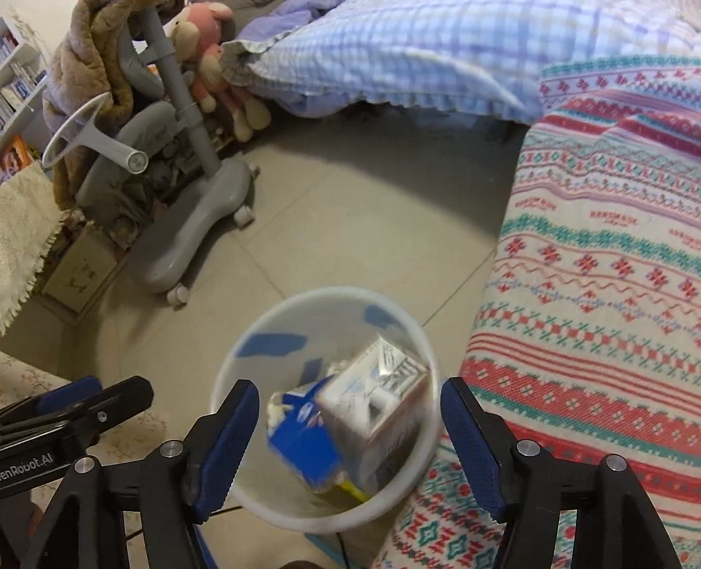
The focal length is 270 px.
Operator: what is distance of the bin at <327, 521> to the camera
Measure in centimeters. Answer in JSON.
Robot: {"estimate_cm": 13.7}
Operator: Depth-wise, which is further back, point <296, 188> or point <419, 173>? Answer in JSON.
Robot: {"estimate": "point <296, 188>"}
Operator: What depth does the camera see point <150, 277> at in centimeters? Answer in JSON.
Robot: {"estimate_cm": 83.0}
